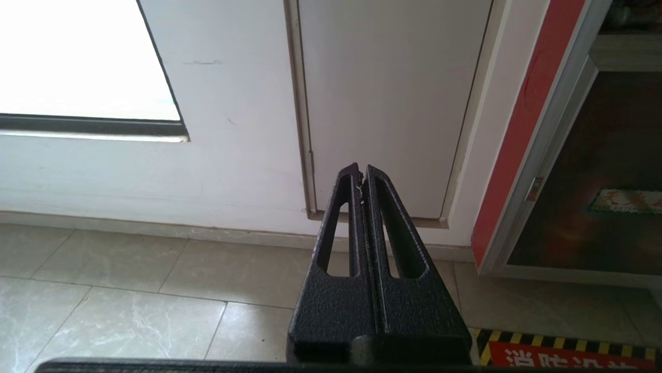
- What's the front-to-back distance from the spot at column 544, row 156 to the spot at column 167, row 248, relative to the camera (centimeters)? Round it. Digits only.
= 67
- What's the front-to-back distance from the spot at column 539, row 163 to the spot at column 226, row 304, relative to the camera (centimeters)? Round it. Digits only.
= 44
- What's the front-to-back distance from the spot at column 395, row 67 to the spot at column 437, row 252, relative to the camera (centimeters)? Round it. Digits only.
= 42
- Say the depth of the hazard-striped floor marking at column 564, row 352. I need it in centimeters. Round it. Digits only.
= 113
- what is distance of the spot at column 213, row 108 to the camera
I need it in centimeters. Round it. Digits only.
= 112
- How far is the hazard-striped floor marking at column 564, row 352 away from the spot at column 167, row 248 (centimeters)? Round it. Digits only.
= 162
